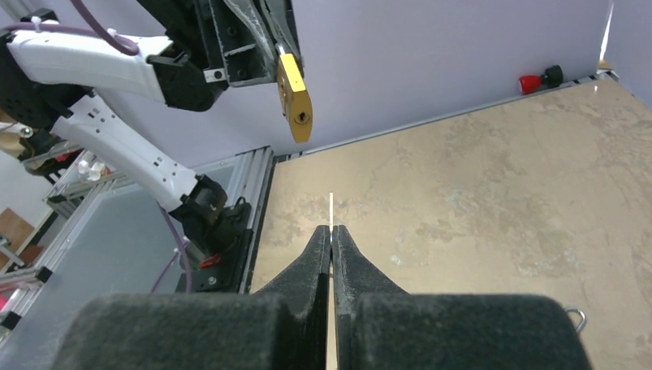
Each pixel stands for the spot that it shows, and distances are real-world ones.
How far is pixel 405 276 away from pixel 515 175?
0.836ft

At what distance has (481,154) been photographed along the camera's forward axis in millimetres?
631

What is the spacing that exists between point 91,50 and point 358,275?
439mm

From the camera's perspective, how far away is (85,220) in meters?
0.939

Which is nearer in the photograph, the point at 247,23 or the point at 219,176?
the point at 247,23

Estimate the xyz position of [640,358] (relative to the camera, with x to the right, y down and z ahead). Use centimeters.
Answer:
(32.5, 17.9, 34.7)

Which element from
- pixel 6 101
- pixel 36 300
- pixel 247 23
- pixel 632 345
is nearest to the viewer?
pixel 247 23

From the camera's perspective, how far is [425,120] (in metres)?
0.783

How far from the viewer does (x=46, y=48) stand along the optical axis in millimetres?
403

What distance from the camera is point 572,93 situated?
663mm

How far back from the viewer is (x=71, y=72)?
16.36 inches

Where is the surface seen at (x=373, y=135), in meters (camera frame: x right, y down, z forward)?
(0.108, -0.112, 0.805)

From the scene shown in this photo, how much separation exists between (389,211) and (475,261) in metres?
0.170

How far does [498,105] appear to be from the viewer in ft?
2.342

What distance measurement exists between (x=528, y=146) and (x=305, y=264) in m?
0.627

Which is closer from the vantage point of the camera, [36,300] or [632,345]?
[632,345]

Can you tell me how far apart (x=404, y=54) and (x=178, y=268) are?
61.4cm

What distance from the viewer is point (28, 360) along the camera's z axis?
2.101 ft

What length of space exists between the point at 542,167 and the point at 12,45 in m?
0.735

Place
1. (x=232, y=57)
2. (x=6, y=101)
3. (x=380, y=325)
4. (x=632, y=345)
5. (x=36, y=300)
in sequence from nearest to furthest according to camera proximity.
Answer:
(x=380, y=325) < (x=232, y=57) < (x=632, y=345) < (x=6, y=101) < (x=36, y=300)

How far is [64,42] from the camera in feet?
1.323

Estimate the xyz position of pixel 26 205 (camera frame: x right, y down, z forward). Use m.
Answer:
(-2.262, 0.155, 2.693)
